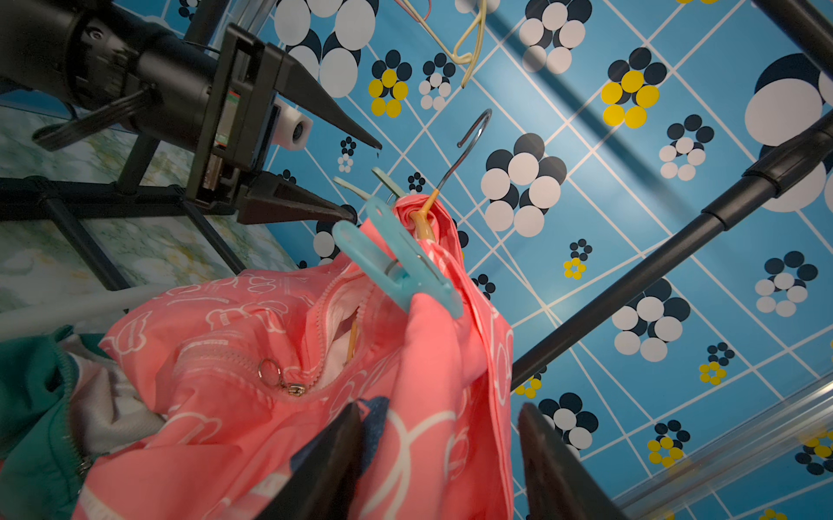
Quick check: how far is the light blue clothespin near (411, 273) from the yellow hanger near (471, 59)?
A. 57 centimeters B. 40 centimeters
A.
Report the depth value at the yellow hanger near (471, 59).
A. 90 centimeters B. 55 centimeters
B.
